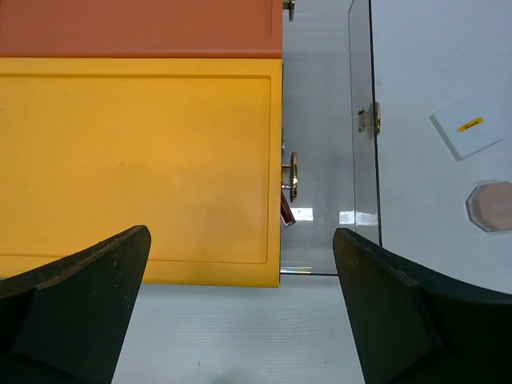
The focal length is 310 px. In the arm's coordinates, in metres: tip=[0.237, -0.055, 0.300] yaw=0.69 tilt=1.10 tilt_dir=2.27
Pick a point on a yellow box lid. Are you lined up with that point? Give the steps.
Yellow box lid: at (136, 160)
Spot straight below the gripper: (245, 241)
Gap right in the image: about -0.079 m
Gap up in the image: about 0.057 m
Image right, in the arm's axes = (cos(yaw), sin(yaw)) = (cos(0.69), sin(0.69)) = (0.771, 0.637)
Image up, in the arm's axes = (-sin(yaw), cos(yaw)) = (-0.637, 0.771)
Move = gap right * image right + gap up * image up = -0.079 * (0.771, 0.637) + 0.057 * (-0.637, 0.771) = (-0.097, -0.006) m
Target = tip + move = (0.237, -0.055) + (-0.097, -0.006) = (0.140, -0.061) m
Distance to move = sqrt((-0.097)^2 + (-0.006)^2) = 0.097 m
Lined up (within 0.02 m)? 0.097 >= 0.02, so no
